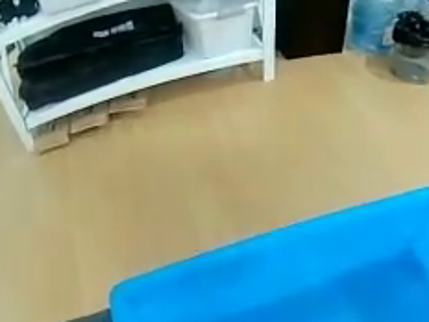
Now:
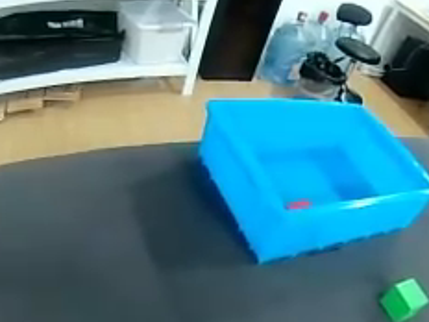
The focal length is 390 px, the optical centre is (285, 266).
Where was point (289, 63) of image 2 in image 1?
[380, 27]
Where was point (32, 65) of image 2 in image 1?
[85, 81]
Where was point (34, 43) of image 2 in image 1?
[81, 59]
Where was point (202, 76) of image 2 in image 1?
[284, 56]
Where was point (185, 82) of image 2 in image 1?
[264, 67]
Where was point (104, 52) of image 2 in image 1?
[163, 52]
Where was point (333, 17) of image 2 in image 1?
out of view
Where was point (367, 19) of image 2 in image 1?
out of view
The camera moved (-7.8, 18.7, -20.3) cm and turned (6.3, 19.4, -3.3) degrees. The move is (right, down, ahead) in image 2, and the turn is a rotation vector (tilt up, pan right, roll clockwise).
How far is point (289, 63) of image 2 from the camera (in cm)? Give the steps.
In image 1: (380, 27)
Lens distortion: too large to triangulate
Depth ≈ 203.6 cm
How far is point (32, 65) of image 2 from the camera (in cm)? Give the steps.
In image 1: (85, 81)
Lens distortion: too large to triangulate
Depth ≈ 121.9 cm
